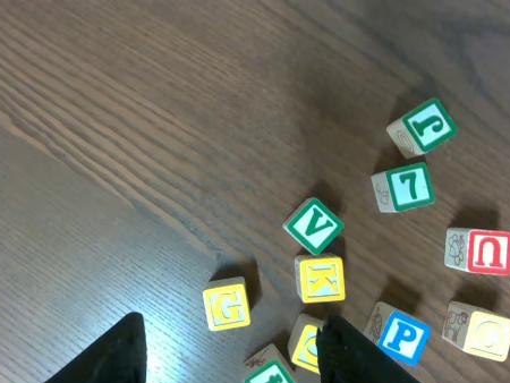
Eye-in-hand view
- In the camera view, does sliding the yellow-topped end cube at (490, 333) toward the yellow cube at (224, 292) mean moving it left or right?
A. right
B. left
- B
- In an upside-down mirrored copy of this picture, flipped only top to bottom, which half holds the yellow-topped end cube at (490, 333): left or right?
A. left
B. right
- B
